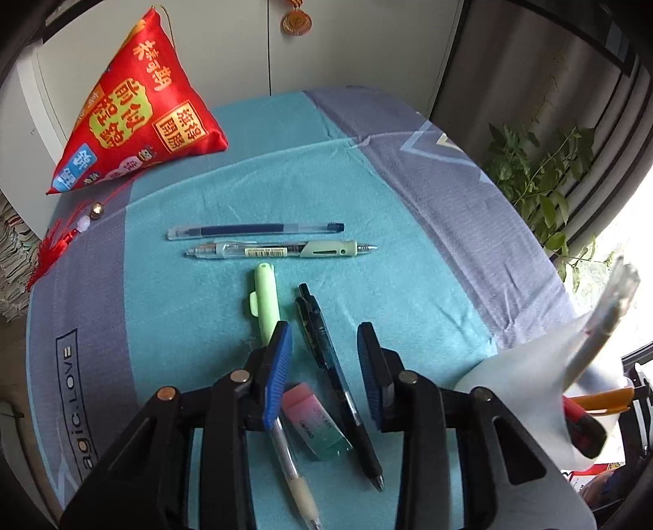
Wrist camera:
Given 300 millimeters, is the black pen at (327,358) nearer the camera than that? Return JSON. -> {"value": true}
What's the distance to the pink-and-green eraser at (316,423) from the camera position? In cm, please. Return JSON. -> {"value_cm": 11.5}
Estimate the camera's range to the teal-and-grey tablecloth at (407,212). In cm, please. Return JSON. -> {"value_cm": 20.8}
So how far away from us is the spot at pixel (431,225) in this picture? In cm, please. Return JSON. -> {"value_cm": 20.3}
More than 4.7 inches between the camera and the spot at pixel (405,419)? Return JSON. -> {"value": false}
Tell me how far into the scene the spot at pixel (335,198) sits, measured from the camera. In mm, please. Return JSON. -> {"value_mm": 209}
